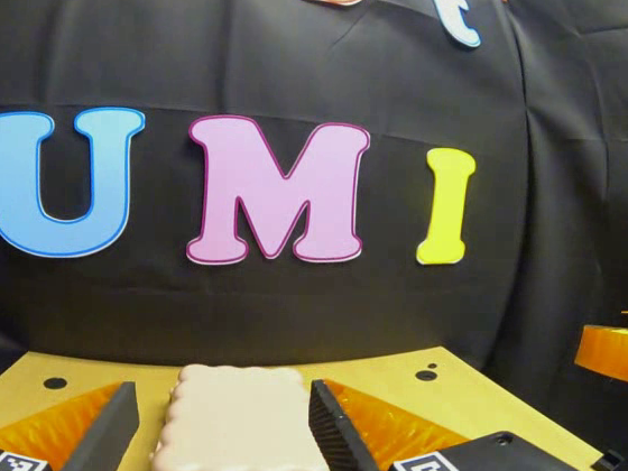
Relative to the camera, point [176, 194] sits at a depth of 614 mm.
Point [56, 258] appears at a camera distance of 571 mm.
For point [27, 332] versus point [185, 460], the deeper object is point [27, 332].
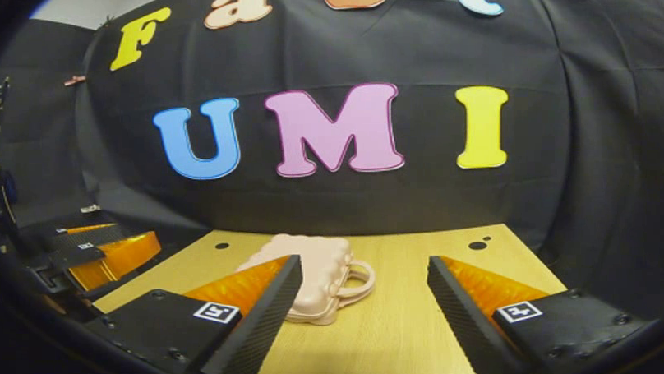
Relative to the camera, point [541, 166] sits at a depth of 668 mm.
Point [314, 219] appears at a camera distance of 842 mm.
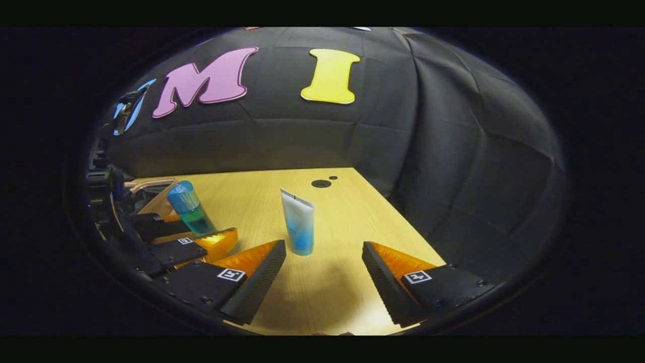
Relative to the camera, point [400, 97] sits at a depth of 454 mm.
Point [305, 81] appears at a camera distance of 370 mm.
